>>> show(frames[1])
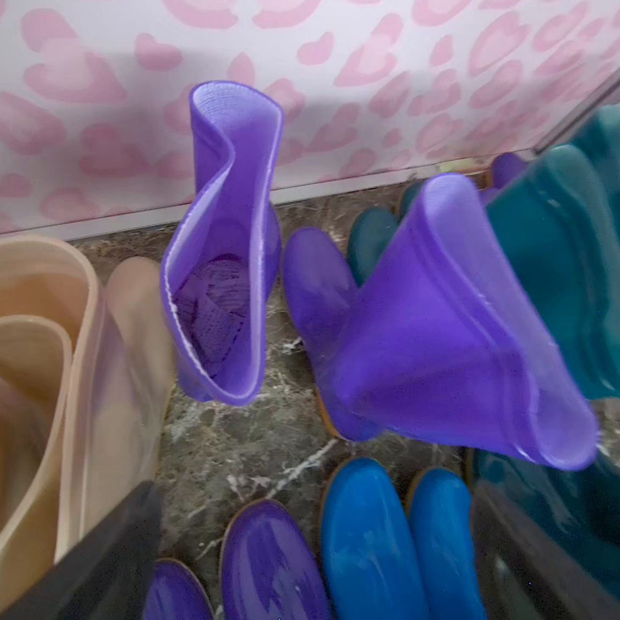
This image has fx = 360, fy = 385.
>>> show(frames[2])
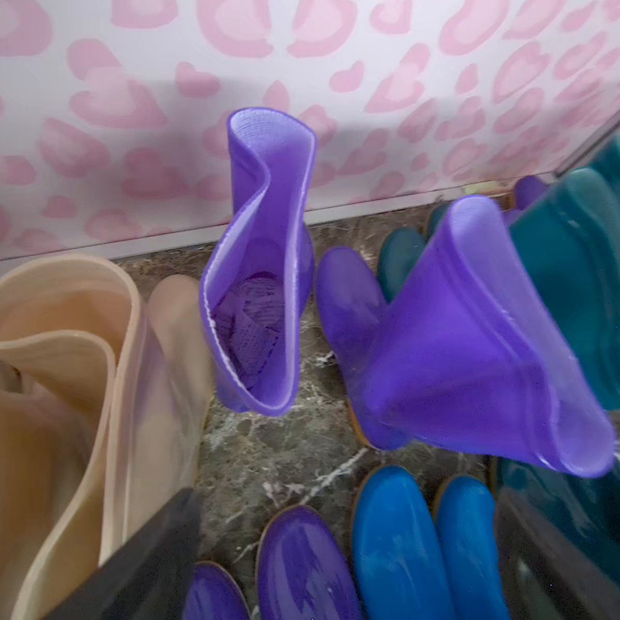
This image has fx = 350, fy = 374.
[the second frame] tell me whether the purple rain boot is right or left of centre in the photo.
right
